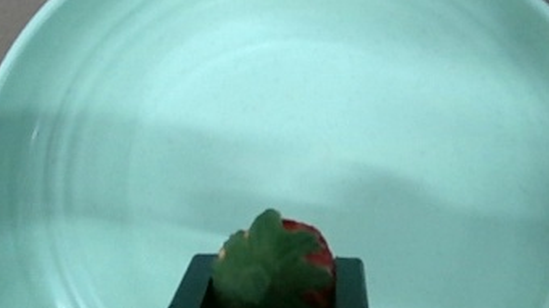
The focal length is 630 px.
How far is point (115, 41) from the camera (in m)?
0.186
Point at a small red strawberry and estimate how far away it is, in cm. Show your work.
Pixel: (275, 266)
Endpoints: (213, 284), (333, 284)
Apparent size = 333 − 213 = 120 px
Physical size ≈ 2.6 cm
Depth = focal length × physical size ÷ apparent size = 630 × 2.6 ÷ 120 = 13.7 cm
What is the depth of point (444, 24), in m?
0.182
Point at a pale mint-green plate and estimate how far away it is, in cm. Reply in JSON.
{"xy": [330, 65], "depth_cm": 19.1}
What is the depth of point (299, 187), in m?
0.200
